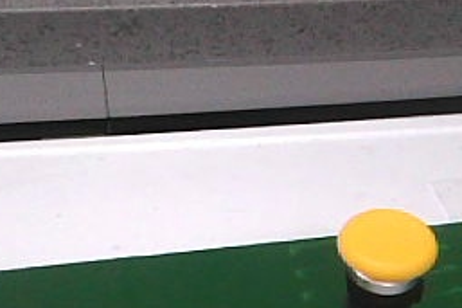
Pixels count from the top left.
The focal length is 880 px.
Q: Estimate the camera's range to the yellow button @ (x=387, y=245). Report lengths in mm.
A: It's about 342 millimeters away.
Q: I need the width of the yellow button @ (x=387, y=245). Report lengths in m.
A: roughly 0.039 meters
